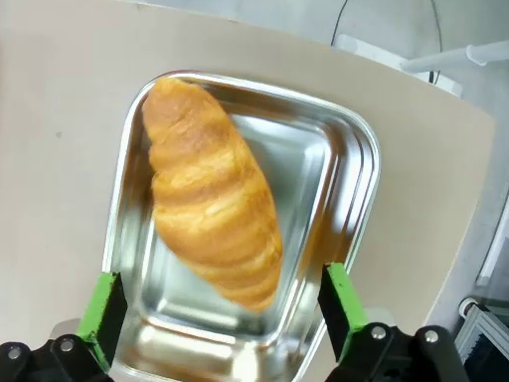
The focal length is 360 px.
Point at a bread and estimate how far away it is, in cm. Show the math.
Pixel: (215, 211)
Edges: (154, 206), (265, 183)
Size in pixels = sqrt((265 - 154)**2 + (206 - 183)**2) = 113 px
True size ~ 5.2 cm
Distance = focal length * true size / size in pixels = 360 * 5.2 / 113 = 16.6 cm
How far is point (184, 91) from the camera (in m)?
0.149
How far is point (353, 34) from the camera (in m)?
0.947
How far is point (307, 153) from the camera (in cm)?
21.3
